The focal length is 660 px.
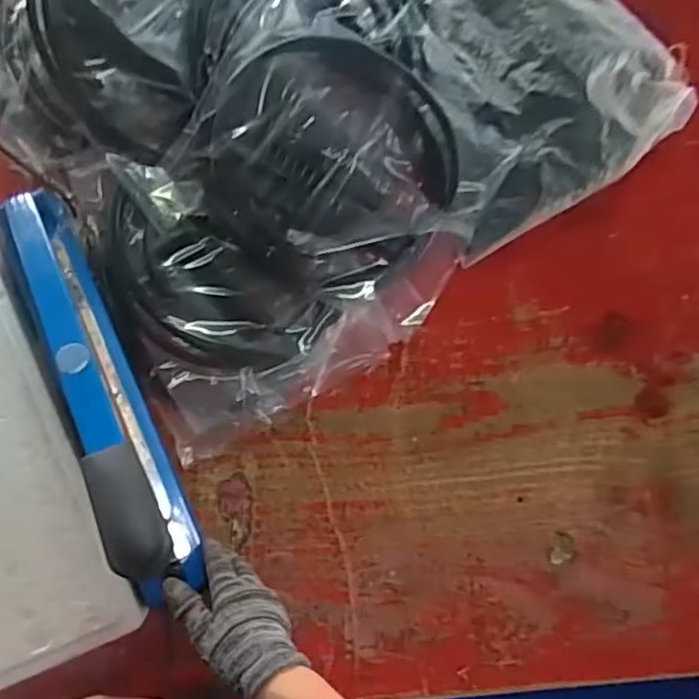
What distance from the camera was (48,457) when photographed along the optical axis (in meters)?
0.524

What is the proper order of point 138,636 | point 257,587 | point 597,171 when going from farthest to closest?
point 597,171 → point 138,636 → point 257,587

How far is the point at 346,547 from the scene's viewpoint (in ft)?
2.069

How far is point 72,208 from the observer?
0.601 meters

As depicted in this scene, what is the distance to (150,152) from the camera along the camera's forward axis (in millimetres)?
625

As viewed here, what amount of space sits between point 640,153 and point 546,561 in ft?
1.366

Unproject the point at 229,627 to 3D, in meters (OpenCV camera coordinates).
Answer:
(-0.089, 0.207, 0.455)

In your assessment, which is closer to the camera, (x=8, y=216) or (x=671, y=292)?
(x=8, y=216)

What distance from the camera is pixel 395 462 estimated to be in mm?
668

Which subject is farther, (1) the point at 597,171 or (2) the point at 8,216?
(1) the point at 597,171

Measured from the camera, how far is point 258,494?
2.055 ft

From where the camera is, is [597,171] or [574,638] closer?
[574,638]

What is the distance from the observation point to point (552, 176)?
2.370ft

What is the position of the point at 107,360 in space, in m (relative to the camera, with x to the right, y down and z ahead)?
(-0.208, 0.011, 0.533)

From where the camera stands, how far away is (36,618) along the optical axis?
1.607 feet

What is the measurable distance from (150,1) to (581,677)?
75.3 centimetres

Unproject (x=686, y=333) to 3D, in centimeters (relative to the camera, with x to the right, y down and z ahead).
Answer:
(32.0, -0.6, 75.5)

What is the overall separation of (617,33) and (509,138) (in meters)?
0.152

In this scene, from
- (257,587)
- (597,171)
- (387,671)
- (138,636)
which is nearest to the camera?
(257,587)

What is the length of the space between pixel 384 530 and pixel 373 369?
160mm

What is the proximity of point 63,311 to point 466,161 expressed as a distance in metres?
0.423

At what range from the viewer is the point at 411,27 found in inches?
28.19

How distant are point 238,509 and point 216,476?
0.039 m
